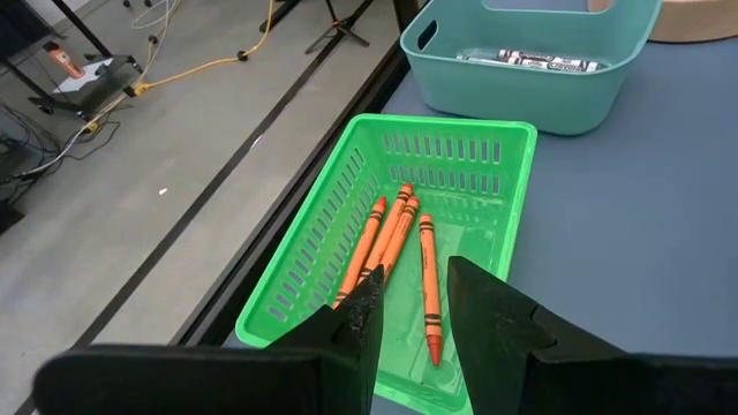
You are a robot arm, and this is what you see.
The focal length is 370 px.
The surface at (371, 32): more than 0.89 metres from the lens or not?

yes

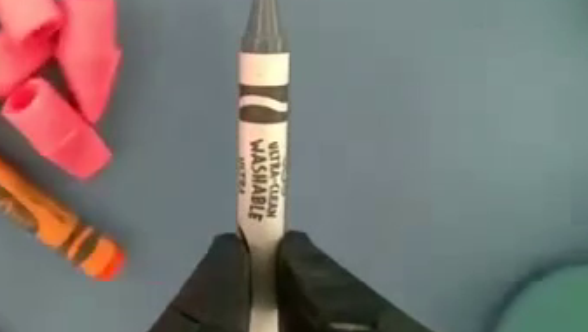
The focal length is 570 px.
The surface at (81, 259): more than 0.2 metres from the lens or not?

no

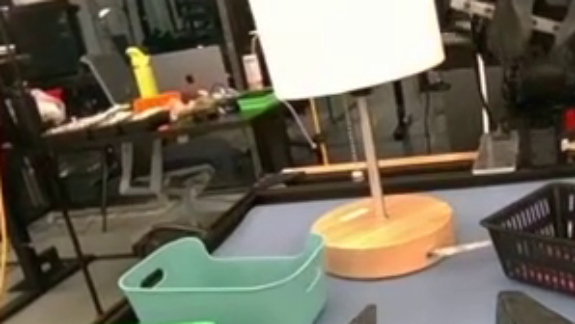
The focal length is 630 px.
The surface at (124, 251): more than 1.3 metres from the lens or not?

yes

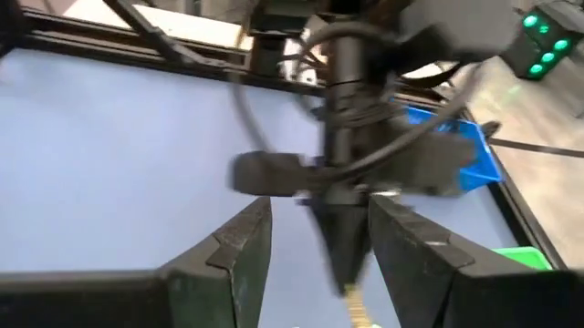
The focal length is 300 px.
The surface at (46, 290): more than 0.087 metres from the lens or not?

no

